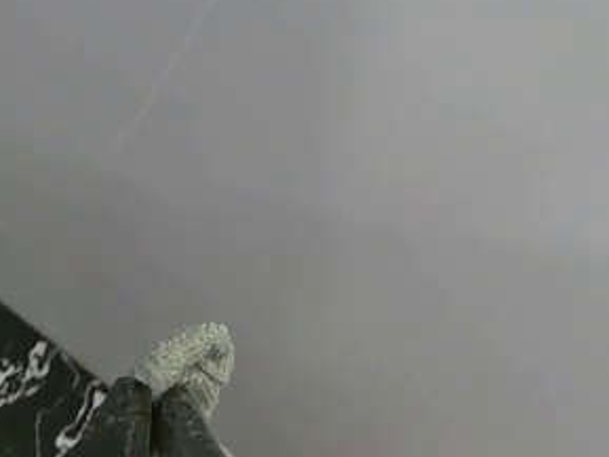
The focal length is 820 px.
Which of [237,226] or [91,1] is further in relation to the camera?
[237,226]

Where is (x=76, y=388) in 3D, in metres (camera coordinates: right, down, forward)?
(-0.234, 0.165, 0.814)

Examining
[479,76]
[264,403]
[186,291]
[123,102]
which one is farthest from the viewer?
[264,403]

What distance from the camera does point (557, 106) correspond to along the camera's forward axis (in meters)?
0.637

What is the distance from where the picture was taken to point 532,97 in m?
0.636

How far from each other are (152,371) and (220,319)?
65.8cm

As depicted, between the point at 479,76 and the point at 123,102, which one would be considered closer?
the point at 479,76

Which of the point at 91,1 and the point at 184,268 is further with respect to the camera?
the point at 184,268

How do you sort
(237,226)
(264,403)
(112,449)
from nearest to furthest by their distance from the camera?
(112,449)
(237,226)
(264,403)

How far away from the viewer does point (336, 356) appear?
0.786 m

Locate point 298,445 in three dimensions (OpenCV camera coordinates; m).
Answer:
(-0.007, 0.229, 0.860)

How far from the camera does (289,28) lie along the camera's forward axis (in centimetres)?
62.9

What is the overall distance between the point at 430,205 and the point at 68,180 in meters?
0.313

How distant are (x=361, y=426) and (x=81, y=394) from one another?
287 millimetres

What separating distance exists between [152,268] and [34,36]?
234mm

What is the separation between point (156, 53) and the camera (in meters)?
0.649

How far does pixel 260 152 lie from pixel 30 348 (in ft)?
1.056

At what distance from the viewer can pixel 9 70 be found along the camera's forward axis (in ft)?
2.203

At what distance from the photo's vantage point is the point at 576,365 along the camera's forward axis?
75.5 cm

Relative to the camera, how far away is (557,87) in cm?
62.9

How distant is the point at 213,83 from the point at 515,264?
28.7 centimetres

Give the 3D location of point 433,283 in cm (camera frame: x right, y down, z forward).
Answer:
(10.7, 4.8, 72.9)

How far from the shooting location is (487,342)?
75.4 centimetres
